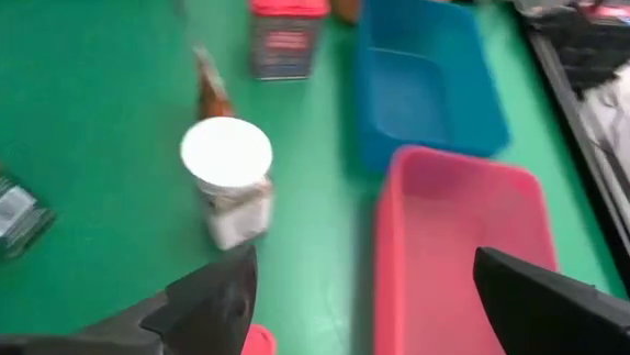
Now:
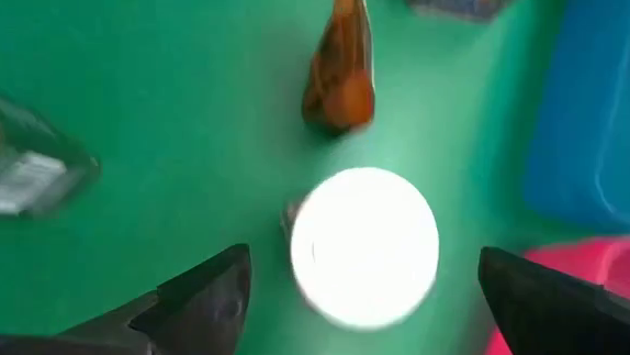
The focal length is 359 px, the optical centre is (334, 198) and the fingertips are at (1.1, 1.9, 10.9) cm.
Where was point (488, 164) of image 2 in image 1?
[337, 154]
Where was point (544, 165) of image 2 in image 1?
[361, 136]
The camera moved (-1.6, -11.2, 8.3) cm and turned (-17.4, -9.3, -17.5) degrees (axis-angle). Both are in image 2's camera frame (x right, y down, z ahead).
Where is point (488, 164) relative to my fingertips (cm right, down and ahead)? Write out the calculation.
Same point in image 1: (337, 154)
Lens distortion: small
Without the rotation = (337, 154) rotated by (17.4, 9.3, 17.5) degrees = (431, 48)
Parallax in y = 48 - 164 = -116 px
Pixels from centre = 48 - 198 = -150 px
Depth = (focal length × move down - pixels from centre × move ahead) / parallax = (359 × (-11.2) - (-150) × 8.3) / (-116) = (-4020.8 - (-1245)) / (-116) = -2775.8 / (-116) = 23.9 cm
Right of the camera = (x - centre x) × depth / focal length = (488 - 334) × 23.9 / 359 = 10.3 cm
Down from the camera = (y - centre y) × depth / focal length = (164 - 198) × 23.9 / 359 = -2.3 cm
From the fingertips = (right, down, depth) - fingertips = (10.3, -2.3, 23.9) - (1.1, 1.9, 10.9) = (9.2, -4.2, 13.0) cm
Would closing now pinch that exact spot? no
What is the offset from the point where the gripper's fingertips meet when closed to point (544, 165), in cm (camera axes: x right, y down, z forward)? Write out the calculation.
Same point in image 1: (361, 136)
Lens distortion: small
Without the rotation = (361, 136) rotated by (17.4, 9.3, 17.5) degrees = (465, 34)
Parallax in y = 34 - 165 = -131 px
Pixels from centre = 34 - 198 = -164 px
Depth = (focal length × move down - pixels from centre × move ahead) / parallax = (359 × (-11.2) - (-164) × 8.3) / (-131) = (-4020.8 - (-1361.2)) / (-131) = -2659.6 / (-131) = 20.3 cm
Right of the camera = (x - centre x) × depth / focal length = (544 - 334) × 20.3 / 359 = 11.9 cm
Down from the camera = (y - centre y) × depth / focal length = (165 - 198) × 20.3 / 359 = -1.9 cm
From the fingertips = (right, down, depth) - fingertips = (11.9, -1.9, 20.3) - (1.1, 1.9, 10.9) = (10.8, -3.8, 9.4) cm
Would closing now pinch that exact spot? no
